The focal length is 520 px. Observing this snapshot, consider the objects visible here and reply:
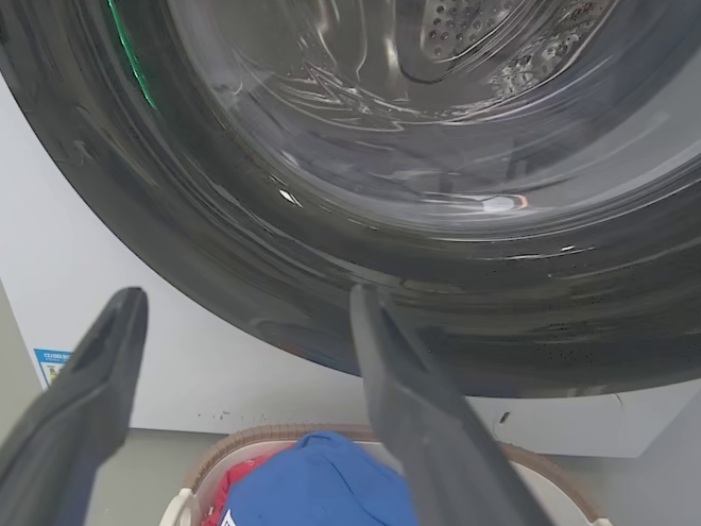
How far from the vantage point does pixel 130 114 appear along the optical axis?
0.287m

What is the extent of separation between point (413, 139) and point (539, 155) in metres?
0.082

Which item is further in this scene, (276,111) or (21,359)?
(21,359)

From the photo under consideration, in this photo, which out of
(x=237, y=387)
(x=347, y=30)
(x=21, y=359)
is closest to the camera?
(x=347, y=30)

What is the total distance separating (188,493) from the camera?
0.348m

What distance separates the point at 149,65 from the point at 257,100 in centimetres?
7.9

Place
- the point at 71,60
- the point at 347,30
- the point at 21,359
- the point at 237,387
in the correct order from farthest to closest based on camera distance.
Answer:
the point at 21,359 → the point at 237,387 → the point at 347,30 → the point at 71,60

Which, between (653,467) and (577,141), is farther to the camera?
(653,467)

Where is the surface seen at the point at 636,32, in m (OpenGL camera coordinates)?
(0.170, 0.138, -0.339)

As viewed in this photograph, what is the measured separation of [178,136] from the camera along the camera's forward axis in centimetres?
30.4

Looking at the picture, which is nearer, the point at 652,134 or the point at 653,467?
the point at 652,134

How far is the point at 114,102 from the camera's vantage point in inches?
11.02

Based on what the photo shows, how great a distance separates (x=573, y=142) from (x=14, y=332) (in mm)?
674

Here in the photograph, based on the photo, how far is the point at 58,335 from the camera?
16.68 inches

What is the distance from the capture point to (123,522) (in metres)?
0.469

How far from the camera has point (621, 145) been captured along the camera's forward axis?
1.201ft

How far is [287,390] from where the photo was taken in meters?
0.483

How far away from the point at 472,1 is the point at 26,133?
0.293 meters

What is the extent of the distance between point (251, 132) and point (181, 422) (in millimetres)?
321

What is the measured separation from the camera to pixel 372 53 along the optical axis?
0.347 metres

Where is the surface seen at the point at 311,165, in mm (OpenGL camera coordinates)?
(-27, 68, -360)

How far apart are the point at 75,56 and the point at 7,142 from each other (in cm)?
9.6

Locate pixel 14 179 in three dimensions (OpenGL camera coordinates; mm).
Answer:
(-232, 59, -326)
